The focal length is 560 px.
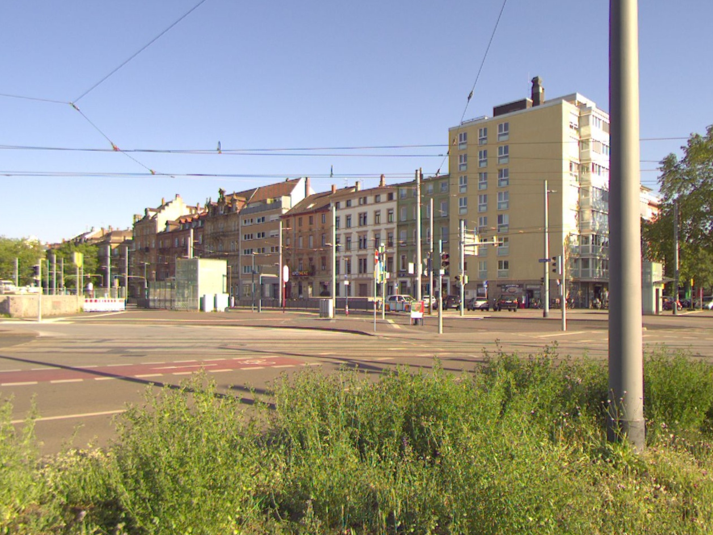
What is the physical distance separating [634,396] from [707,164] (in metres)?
65.9

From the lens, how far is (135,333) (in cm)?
1972

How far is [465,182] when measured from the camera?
2851 inches

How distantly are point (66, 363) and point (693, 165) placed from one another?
65.3m

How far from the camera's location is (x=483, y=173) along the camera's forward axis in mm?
70573

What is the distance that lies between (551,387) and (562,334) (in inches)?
583

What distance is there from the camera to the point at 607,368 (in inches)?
197

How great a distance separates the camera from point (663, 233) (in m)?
62.0

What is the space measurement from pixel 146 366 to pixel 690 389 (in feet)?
30.8

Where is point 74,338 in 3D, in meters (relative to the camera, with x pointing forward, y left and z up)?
(17.40, 8.80, -2.15)

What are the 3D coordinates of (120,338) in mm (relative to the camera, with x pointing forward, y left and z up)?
(17709, 7487, -2170)

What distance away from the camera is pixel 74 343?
51.4 ft

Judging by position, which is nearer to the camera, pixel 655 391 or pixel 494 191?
pixel 655 391

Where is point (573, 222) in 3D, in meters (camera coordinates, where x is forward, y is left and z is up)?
(66.46, -25.71, 5.09)

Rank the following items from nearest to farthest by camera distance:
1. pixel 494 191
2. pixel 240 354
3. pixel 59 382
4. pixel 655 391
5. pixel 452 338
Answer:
pixel 655 391 → pixel 59 382 → pixel 240 354 → pixel 452 338 → pixel 494 191

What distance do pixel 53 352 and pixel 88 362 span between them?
2.30m

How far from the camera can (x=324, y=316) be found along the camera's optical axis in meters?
30.6

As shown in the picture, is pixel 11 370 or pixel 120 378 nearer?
pixel 120 378

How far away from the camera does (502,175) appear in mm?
73604

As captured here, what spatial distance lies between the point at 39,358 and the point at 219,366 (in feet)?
13.9

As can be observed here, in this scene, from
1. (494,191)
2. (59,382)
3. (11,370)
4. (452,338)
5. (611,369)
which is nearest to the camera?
(611,369)

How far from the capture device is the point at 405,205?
7975 centimetres
